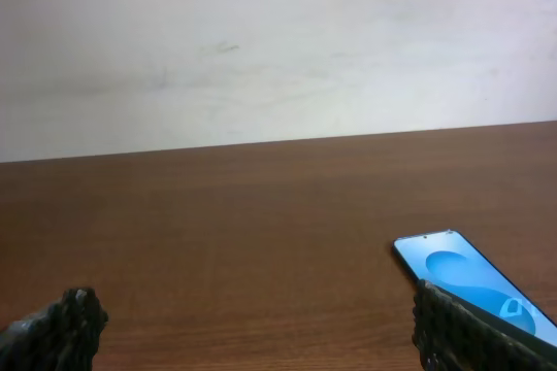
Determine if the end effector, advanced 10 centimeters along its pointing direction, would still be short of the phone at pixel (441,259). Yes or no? Yes.
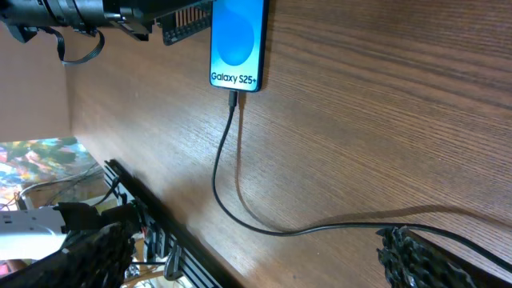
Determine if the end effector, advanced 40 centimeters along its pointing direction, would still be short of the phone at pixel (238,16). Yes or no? No.
